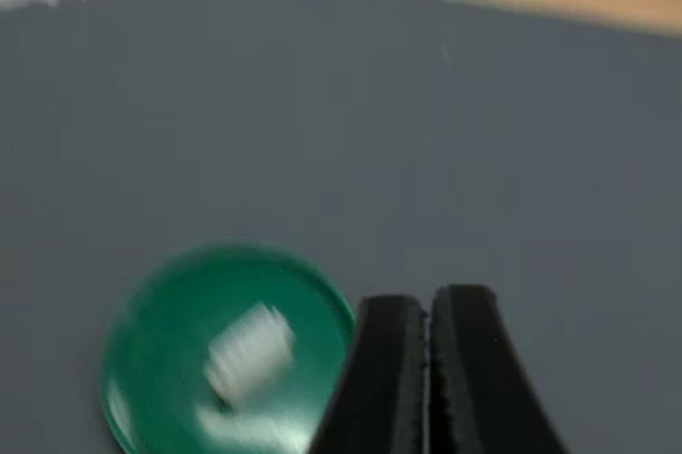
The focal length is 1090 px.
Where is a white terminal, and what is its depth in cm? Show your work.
Location: (248, 349)
Edge pixels: (211, 385), (288, 323)
Apparent size = √((288 - 211)² + (385 - 323)²) = 99 px
Physical size ≈ 3.3 cm
Distance = focal length · physical size / apparent size = 1090 · 3.3 / 99 = 36.3 cm
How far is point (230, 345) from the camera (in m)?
0.37
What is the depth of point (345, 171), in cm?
42.0
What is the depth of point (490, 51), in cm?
45.7
